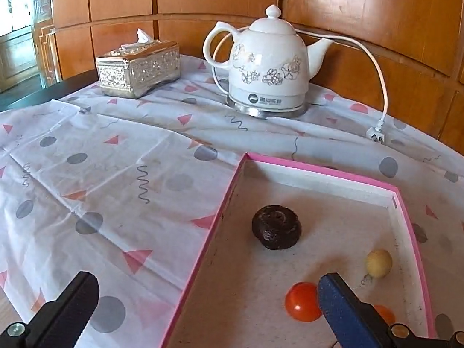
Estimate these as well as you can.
Name the side of the small yellow fruit @ [379, 261] where the dark brown fruit @ [277, 227] is, left or right.
Answer: Left
If you moved each item into the custom-cut foam slot meant for the other, which would drop in easily, the silver tissue box @ [127, 71] or the dark brown fruit @ [277, 227]?
Answer: The dark brown fruit
Listing them left to right as the camera sees them, which should I name first, the small yellow fruit @ [379, 261] or the dark brown fruit @ [277, 227]?
Answer: The dark brown fruit
Suppose the robot's fingers can barely span the silver tissue box @ [127, 71]. Would they span the dark brown fruit @ [277, 227]?
Answer: Yes
